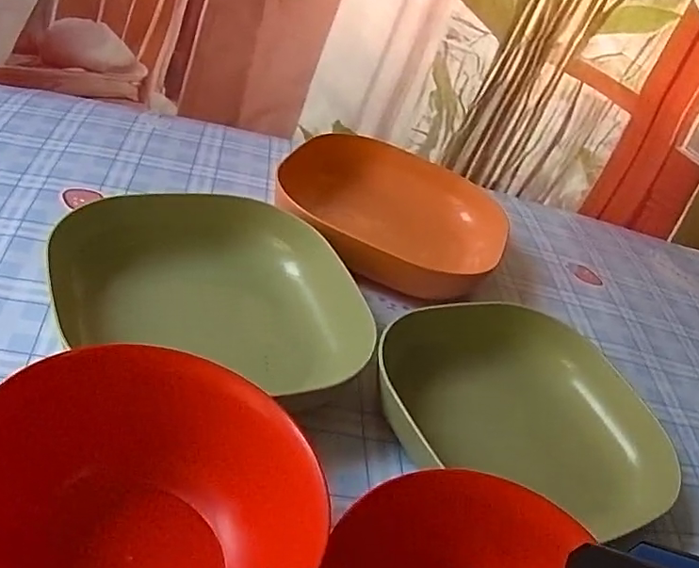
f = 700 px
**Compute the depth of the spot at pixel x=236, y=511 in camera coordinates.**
Around 23.8 cm

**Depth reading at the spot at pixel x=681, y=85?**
Around 59.9 cm

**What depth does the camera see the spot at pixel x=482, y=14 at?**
Around 58.0 cm

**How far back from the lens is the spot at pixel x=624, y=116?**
Around 61.8 cm

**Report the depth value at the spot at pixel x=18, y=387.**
Around 21.0 cm

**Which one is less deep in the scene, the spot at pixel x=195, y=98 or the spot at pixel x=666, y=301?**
The spot at pixel x=666, y=301

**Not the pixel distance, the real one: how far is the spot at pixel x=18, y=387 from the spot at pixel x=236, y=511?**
Around 8.8 cm

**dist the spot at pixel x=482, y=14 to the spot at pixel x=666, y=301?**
Around 28.9 cm

